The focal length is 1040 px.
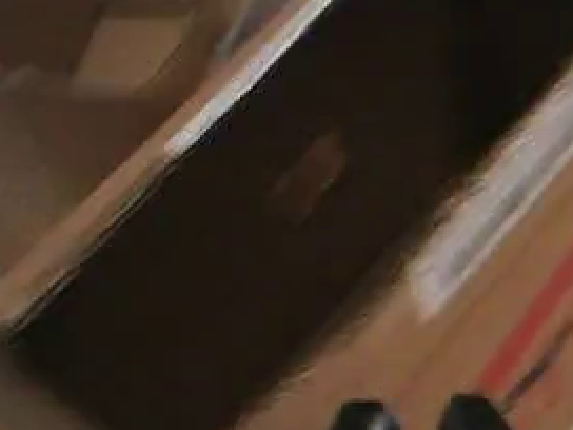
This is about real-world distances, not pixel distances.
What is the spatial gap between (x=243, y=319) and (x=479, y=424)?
343 millimetres

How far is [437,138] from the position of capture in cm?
48.9

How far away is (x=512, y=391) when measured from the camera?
36.4cm

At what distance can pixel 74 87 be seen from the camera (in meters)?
0.40

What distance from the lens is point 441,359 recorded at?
0.981 feet

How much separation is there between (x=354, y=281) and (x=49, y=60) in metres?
0.29

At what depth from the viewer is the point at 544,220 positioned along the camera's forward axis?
0.993 feet

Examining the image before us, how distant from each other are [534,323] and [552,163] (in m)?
0.08

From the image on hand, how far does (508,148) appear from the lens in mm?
260

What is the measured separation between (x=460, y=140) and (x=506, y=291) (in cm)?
20.7

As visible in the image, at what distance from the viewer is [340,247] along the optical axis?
0.47 m

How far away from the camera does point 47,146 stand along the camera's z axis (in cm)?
44.3

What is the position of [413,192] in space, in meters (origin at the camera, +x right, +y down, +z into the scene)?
(0.061, -0.011, 0.497)

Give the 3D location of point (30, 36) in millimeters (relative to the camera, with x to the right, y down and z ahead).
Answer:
(-156, -109, 663)

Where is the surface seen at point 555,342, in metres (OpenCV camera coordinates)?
(0.098, 0.047, 0.372)

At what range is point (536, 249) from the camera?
311mm

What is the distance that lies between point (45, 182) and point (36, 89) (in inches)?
2.91
